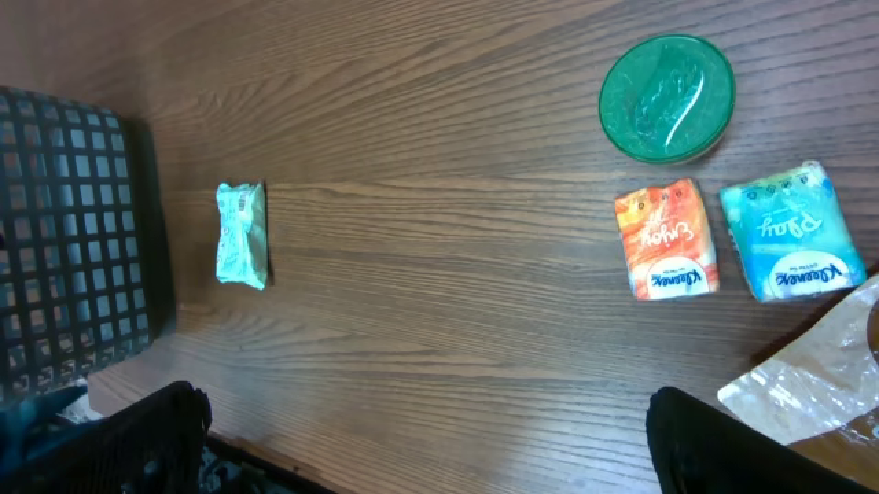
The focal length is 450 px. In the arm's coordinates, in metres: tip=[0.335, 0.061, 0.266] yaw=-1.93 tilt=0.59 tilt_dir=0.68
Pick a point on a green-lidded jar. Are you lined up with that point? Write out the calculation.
Green-lidded jar: at (666, 100)
Where the gripper would land: (621, 247)
Offset right in the picture: about 0.028 m
Offset up in the picture: about 0.091 m
Picture right, in the arm's axes = (cos(yaw), sin(yaw)) = (cos(-1.93), sin(-1.93)) = (-0.352, -0.936)
Picture up, in the arm's axes = (-sin(yaw), cos(yaw)) = (0.936, -0.352)
Move = offset right * picture right + offset up * picture up = 0.028 * (-0.352, -0.936) + 0.091 * (0.936, -0.352) = (0.075, -0.058) m
New position = tip + move = (0.335, 0.061) + (0.075, -0.058) = (0.410, 0.003) m
Length of the move = sqrt(0.075^2 + (-0.058)^2) = 0.095 m
Lined up (within 0.02 m)? 0.095 >= 0.02, so no
